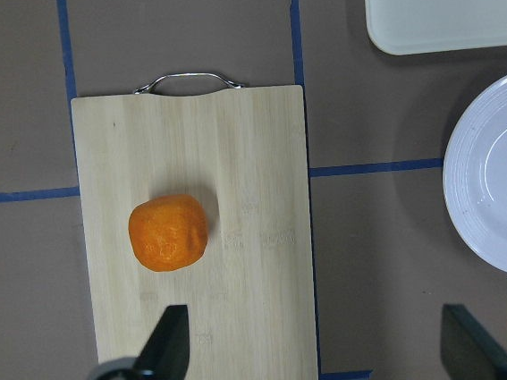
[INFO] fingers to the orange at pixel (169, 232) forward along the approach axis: 22.1 centimeters
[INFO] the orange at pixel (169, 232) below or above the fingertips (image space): above
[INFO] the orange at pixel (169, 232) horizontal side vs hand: left
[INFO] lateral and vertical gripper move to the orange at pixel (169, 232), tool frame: left by 11.6 centimeters, down by 2.9 centimeters
